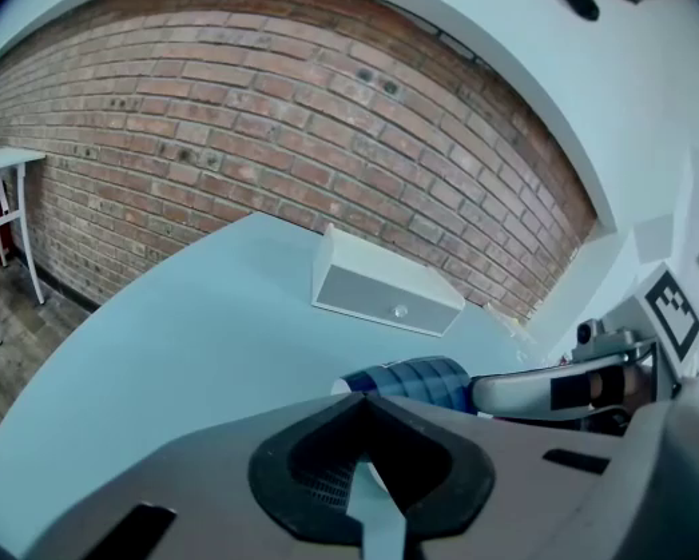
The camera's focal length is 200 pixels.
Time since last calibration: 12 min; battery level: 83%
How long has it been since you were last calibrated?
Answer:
12 minutes
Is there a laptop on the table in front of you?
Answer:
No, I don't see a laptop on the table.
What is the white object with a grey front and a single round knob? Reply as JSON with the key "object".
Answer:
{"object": "drawer unit"}
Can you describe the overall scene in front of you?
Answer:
A pale blue-topped table stands in front of a brick wall, with a small white and grey drawer unit on it. A dark blue ribbed object is near a robot arm on the right, and part of my own gripper fills the bottom of the view. There is a wooden-looking floor and part of another white table on the left.
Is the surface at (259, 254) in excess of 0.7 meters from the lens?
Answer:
no
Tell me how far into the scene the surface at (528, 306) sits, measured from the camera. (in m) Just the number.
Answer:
0.746
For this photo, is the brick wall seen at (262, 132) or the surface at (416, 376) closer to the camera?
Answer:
surface at (416, 376)
